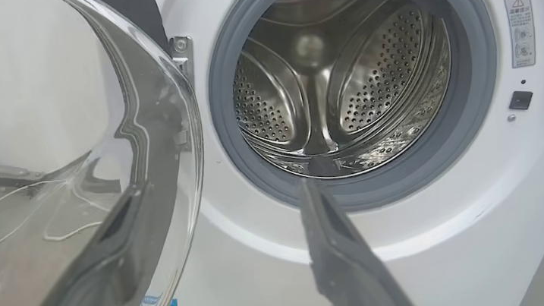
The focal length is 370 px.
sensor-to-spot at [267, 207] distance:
53.3 centimetres
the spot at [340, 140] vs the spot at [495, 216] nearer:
the spot at [495, 216]
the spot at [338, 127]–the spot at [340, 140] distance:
3.0 centimetres
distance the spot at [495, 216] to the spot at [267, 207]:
30.3 centimetres
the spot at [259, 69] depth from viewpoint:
82.6 centimetres
